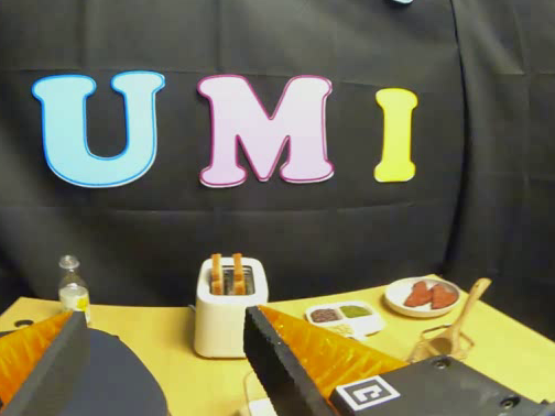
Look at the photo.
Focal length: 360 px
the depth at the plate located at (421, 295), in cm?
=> 81.7 centimeters
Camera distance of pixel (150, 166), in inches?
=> 29.9 inches
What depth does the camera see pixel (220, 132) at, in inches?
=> 31.4 inches
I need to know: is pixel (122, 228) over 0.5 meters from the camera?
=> Yep
